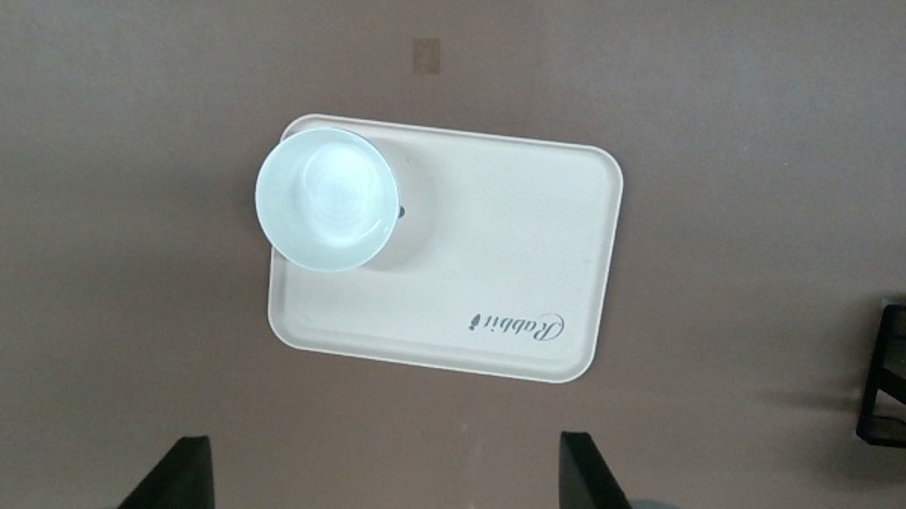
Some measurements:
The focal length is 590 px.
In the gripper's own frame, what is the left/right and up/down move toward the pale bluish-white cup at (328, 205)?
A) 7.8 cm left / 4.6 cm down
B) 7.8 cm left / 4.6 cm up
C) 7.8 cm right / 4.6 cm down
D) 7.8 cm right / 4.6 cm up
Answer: B) 7.8 cm left / 4.6 cm up
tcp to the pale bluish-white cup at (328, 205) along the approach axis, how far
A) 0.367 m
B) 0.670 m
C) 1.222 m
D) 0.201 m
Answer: A) 0.367 m
